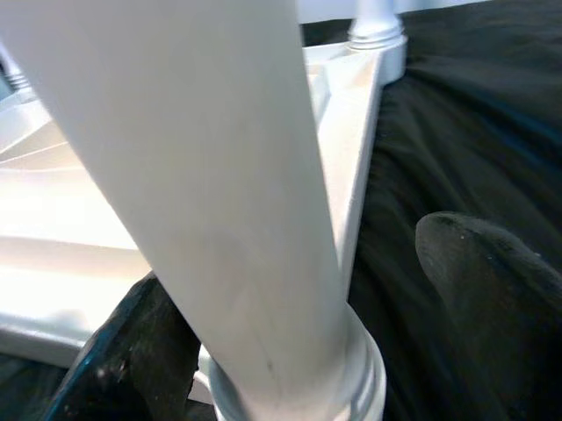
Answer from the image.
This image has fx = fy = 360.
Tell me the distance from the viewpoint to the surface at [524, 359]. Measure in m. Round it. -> About 0.06 m.
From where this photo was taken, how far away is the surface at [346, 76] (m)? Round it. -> About 0.36 m.
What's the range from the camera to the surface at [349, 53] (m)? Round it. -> About 0.39 m.
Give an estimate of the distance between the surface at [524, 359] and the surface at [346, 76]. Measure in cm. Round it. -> About 34 cm.
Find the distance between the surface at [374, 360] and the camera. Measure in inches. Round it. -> About 3 in.
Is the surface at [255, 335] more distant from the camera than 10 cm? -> No.
